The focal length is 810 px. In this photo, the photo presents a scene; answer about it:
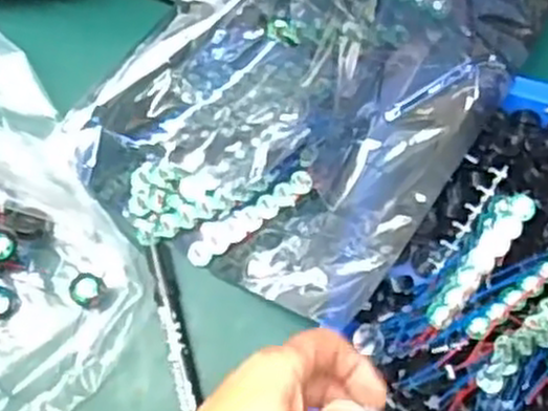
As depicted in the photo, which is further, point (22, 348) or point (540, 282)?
point (22, 348)

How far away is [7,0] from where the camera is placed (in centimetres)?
58.8

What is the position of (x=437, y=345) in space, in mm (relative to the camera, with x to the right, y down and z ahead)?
(98, 84, 488)

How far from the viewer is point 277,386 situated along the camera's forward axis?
362 mm

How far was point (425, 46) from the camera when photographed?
537mm

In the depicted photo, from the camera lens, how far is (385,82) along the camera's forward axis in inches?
21.30

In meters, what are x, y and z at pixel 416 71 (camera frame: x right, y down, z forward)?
(0.096, -0.090, 0.537)

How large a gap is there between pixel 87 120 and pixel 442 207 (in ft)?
0.79

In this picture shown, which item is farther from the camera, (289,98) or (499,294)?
(289,98)

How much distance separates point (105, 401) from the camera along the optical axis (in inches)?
20.61

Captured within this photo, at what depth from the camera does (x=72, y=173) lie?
53.5 centimetres

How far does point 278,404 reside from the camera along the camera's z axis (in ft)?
1.17

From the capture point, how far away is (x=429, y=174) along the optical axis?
508 millimetres

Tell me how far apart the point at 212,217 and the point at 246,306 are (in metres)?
0.06

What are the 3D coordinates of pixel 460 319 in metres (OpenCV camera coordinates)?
(0.112, 0.068, 0.485)

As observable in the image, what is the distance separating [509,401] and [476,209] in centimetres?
11.5

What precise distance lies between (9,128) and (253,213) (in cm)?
17.5

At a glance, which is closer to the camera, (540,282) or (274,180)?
(540,282)

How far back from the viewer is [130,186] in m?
0.55

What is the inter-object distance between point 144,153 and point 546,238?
0.878 ft

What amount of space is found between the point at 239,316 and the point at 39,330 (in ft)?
0.43
